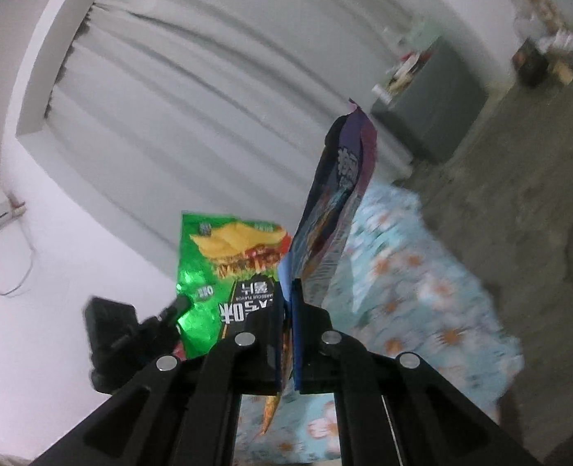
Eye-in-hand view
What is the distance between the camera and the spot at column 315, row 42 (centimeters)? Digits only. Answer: 108.0
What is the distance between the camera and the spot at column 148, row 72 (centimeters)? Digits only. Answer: 101.6
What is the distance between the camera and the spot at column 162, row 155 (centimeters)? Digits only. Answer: 122.5
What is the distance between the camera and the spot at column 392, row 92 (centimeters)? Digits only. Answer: 98.3
